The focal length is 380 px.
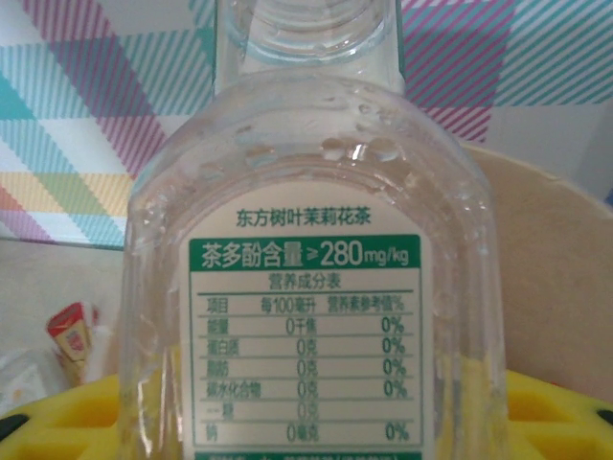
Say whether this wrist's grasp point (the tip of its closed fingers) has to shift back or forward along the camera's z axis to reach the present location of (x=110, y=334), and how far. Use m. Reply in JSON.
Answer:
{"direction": "forward", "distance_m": 0.089}

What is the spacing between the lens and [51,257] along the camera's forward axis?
66.7cm

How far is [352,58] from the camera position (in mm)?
87

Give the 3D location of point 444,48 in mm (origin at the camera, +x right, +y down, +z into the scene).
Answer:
(117, -150, 306)

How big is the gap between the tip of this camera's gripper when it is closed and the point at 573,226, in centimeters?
18.7

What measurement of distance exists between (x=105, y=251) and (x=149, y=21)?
0.437 m

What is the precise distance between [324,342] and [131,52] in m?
0.406

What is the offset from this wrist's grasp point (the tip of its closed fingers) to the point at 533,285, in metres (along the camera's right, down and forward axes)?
(0.148, 0.000, 0.149)

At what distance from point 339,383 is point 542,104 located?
14.13 inches

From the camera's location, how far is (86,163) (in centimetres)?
51.2

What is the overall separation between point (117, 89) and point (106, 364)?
1.112 feet

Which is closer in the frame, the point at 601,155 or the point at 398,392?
the point at 398,392

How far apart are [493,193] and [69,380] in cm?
49.3

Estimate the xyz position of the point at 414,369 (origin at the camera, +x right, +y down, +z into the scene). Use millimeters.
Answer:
(17, 21, 58)

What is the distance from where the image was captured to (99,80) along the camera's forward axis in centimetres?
40.4

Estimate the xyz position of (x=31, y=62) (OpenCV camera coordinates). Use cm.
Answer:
(-29.5, -18.4, 40.7)

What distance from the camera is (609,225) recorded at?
184 mm

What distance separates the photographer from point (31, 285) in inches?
24.78

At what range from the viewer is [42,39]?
0.381m

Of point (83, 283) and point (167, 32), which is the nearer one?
point (167, 32)

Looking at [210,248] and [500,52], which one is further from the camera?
[500,52]

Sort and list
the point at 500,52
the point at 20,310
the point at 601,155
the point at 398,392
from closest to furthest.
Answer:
the point at 398,392 → the point at 500,52 → the point at 601,155 → the point at 20,310

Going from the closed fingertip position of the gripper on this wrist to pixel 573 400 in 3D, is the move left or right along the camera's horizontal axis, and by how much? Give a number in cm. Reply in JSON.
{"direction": "right", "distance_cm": 4.6}

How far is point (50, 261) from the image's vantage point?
66.2 centimetres

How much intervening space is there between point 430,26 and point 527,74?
9.0 cm

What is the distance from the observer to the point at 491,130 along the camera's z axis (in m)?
0.350

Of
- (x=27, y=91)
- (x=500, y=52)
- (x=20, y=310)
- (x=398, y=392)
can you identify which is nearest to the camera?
(x=398, y=392)
